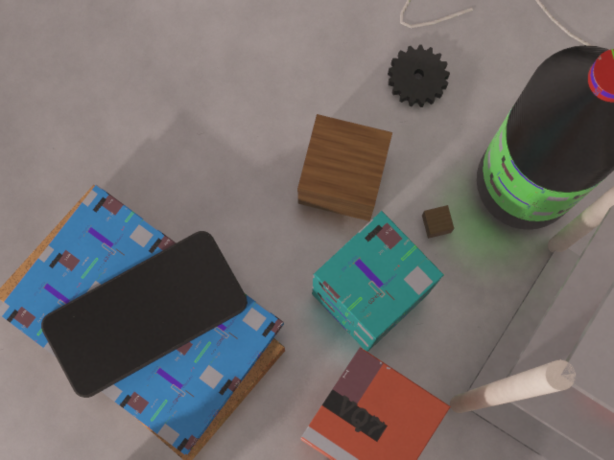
Query: Out of the cube at (343, 167) and the box at (374, 415), which is closer in?
Result: The box.
Query: How much distance separates the camera from pixel (52, 15)?
Result: 108.8 centimeters.
Query: Is the phone at (143, 313) nearer than 39 centimeters to the camera or not? (yes/no)
Result: No.
Query: Report the depth value at pixel (193, 115).
Result: 107.3 centimeters.
Query: How far apart, point to point, are the cube at (343, 167) and the box at (374, 415)?
Result: 25.9 centimeters.
Query: distance camera pixel (254, 412)
Result: 102.7 centimeters.
